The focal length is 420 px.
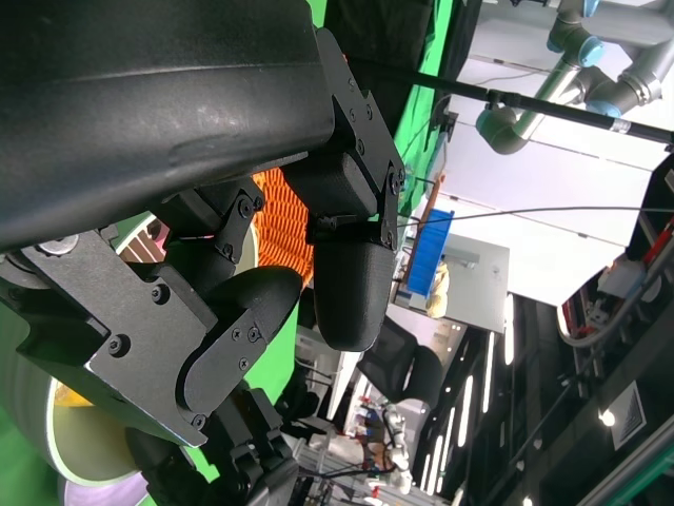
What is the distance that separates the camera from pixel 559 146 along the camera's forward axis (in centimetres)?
202.3

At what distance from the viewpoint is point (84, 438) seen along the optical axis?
261mm

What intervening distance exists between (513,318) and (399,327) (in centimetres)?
380.8

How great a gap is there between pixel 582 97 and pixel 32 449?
1856 millimetres

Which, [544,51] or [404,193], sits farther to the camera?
[544,51]

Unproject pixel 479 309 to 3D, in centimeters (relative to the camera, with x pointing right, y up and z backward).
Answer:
(50.1, -20.3, -153.0)

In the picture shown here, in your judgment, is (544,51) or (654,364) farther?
(654,364)

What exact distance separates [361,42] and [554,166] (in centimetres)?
155.2

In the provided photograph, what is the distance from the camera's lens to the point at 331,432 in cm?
283.4

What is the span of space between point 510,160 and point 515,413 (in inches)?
165.88

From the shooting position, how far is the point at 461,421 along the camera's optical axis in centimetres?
535.5

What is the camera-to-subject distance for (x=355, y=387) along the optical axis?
2748 mm

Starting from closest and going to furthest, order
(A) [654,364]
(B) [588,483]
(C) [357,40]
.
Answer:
(C) [357,40] → (A) [654,364] → (B) [588,483]

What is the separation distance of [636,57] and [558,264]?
1.130m

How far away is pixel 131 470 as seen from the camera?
0.852 ft

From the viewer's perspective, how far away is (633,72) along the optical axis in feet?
4.709

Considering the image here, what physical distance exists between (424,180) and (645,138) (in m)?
0.808

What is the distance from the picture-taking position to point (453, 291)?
158.9 cm

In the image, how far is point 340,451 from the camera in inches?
108.85

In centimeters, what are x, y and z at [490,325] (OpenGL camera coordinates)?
(52.4, -25.4, -148.3)

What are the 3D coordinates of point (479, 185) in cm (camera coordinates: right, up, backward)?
(70.4, 36.5, -214.7)

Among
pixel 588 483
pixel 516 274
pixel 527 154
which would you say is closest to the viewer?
pixel 527 154

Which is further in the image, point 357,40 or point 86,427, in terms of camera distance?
point 357,40
